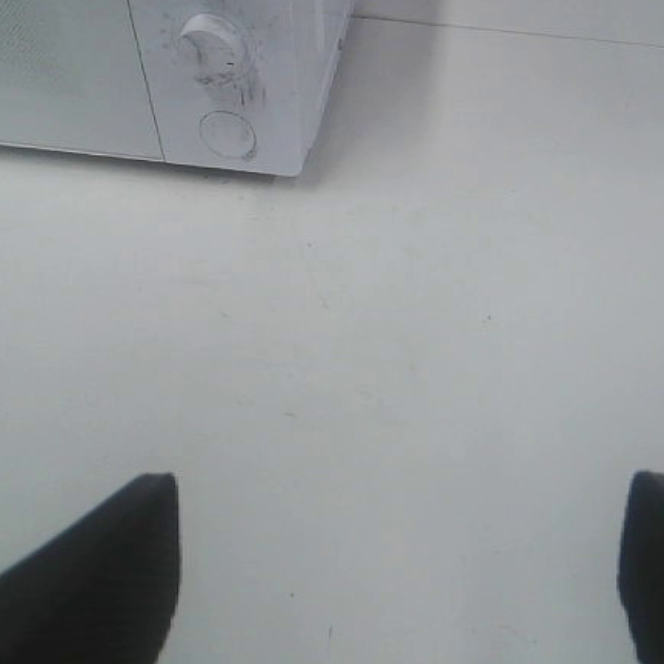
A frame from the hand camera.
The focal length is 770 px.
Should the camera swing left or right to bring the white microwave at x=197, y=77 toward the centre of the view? left
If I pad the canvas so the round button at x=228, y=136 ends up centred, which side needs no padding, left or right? right
